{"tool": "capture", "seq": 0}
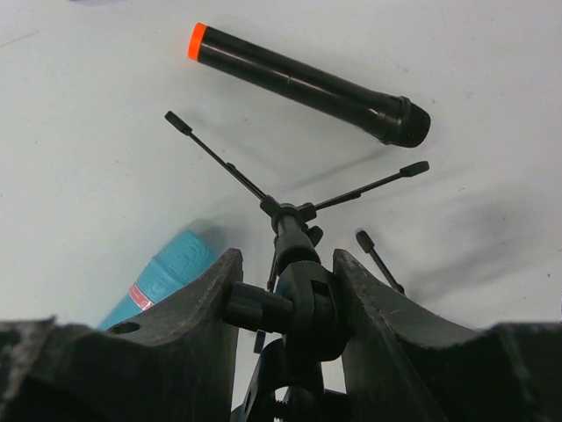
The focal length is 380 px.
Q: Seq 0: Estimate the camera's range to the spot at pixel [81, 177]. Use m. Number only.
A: 0.328
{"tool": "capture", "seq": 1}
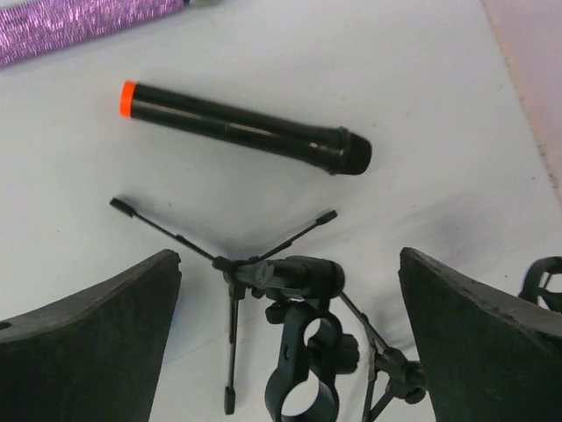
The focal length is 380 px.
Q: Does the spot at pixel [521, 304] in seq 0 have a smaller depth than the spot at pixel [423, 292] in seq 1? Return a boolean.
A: false
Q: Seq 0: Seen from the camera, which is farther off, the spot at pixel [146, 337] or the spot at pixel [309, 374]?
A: spot at pixel [309, 374]
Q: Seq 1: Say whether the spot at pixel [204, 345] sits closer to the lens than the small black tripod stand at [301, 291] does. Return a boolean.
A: false
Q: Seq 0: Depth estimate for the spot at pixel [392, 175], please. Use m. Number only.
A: 0.399
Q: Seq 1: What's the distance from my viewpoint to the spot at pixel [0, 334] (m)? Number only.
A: 0.068
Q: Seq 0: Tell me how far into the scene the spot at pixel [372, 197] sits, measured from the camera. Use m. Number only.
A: 0.395
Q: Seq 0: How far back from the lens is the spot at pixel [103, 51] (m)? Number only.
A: 0.340
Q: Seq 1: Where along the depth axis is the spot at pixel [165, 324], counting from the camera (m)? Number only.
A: 0.133
